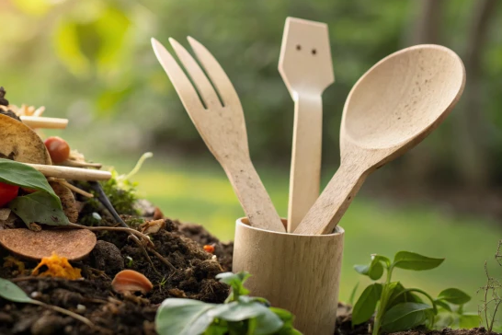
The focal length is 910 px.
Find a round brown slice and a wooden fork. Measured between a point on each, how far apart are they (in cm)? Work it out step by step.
Round brown slice: pixel (48, 243), depth ≈ 45.3 cm
Wooden fork: pixel (220, 125), depth ≈ 52.2 cm
Gap across the image ≈ 10.8 cm
Depth gap = 52.2 - 45.3 = 6.9 cm
Straight-line distance = √(gap across the image² + depth gap²) = √(10.8² + 6.9²) = 12.8 cm
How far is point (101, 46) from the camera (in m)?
0.609
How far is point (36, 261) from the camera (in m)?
0.438
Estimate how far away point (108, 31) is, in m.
0.607
